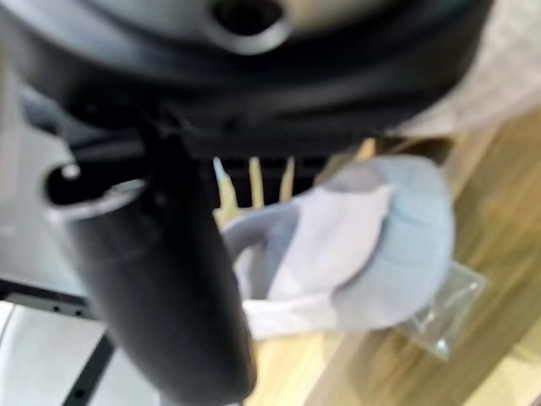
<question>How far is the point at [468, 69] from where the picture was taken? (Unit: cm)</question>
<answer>It's roughly 5.2 cm from the lens.</answer>
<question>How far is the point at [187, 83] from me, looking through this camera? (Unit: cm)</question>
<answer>4.5 cm or so.</answer>
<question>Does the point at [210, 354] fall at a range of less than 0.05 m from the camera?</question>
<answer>No.</answer>
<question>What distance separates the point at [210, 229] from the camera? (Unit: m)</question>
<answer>Roughly 0.068 m from the viewpoint.</answer>
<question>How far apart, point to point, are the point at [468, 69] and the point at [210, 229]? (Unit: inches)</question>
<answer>Around 2.7 in, point to point.</answer>
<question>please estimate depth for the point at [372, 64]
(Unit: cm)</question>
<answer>The camera is 4.5 cm from the point at [372, 64].</answer>
